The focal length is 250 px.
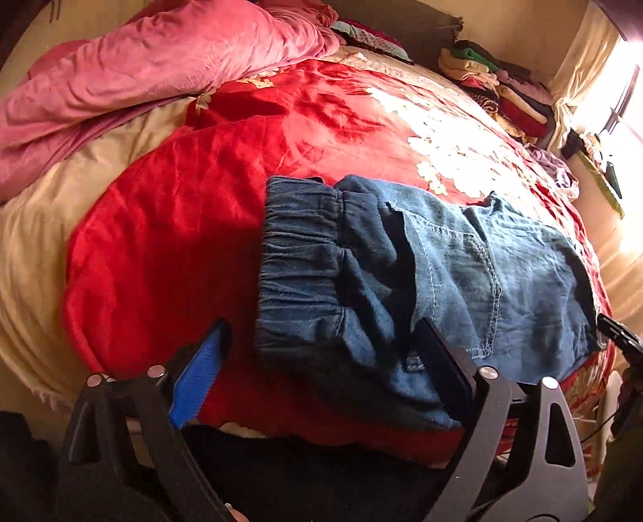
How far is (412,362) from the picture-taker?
10.6cm

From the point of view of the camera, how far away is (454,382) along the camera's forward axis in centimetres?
6.9

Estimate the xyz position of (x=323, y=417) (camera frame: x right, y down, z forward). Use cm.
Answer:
(0.1, 9.1, 11.9)

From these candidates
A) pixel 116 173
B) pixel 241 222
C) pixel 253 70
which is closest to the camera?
pixel 241 222

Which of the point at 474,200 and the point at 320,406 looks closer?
the point at 320,406

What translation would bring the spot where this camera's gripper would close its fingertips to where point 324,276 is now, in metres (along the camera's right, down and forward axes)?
(0.002, -0.026, -0.022)

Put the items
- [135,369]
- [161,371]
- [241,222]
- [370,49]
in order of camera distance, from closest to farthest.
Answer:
[161,371] → [135,369] → [241,222] → [370,49]

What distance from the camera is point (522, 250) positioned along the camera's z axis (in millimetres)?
209

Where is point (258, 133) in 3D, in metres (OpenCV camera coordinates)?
(-0.057, -0.111, 0.200)

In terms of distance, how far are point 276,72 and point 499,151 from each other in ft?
1.72

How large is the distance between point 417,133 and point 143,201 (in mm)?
344

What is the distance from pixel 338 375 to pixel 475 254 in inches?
5.49

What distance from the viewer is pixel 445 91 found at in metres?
0.83

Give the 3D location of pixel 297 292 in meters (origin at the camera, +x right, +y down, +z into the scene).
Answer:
(-0.010, 0.015, 0.103)

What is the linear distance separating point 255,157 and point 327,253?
0.439 ft

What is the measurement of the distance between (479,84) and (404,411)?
6.324 ft

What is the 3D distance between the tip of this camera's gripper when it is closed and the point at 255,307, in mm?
39

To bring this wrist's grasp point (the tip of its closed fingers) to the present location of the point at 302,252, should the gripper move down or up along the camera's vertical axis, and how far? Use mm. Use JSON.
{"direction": "up", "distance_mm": 37}

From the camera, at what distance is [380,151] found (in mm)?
254

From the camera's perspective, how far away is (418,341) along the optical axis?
10.2cm

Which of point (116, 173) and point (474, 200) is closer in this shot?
point (116, 173)

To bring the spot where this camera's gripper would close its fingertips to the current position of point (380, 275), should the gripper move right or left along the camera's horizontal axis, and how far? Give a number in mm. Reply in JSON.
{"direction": "right", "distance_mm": 30}

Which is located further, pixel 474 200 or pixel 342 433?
pixel 474 200

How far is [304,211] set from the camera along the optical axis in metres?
0.11

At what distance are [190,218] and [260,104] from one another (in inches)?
6.14

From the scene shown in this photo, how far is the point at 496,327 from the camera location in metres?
0.15

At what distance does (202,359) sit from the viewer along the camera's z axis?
3.19 inches
